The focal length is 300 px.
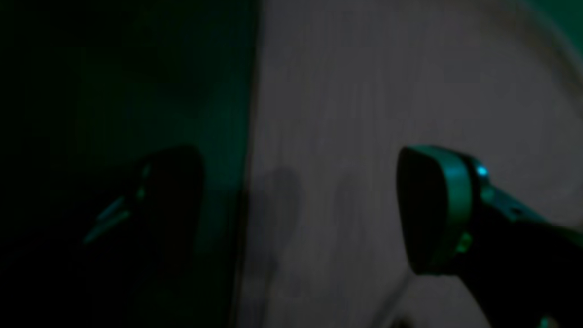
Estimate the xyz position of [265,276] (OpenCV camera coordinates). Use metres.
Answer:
(-0.014, 0.058, 0.156)

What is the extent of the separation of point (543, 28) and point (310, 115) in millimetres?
234

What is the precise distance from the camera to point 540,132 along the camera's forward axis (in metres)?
0.255

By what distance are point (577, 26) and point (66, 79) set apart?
0.388 metres

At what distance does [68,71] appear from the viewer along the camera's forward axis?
0.119m

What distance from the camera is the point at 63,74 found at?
0.119 metres

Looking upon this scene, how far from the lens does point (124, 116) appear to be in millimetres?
127

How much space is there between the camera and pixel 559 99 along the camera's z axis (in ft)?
0.869

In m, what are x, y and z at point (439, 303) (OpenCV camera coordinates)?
(0.110, 0.104, 0.215)

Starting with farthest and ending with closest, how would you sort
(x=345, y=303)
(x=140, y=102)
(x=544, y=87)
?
(x=544, y=87)
(x=345, y=303)
(x=140, y=102)

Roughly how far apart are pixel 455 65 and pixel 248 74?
0.147 metres

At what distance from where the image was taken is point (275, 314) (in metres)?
0.159

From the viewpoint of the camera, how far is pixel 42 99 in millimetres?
116

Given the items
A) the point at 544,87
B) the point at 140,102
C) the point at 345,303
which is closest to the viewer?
the point at 140,102

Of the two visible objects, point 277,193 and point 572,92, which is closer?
point 277,193

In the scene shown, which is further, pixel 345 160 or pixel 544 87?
pixel 544 87

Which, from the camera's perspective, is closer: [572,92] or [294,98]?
[294,98]

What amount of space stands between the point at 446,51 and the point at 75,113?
0.690ft

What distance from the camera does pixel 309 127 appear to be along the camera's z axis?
16.4 cm

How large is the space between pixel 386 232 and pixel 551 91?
212mm

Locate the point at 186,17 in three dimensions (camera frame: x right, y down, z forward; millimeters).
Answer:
(-45, -62, 135)

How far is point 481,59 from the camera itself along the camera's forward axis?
0.712 ft

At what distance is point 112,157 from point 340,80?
11.6cm
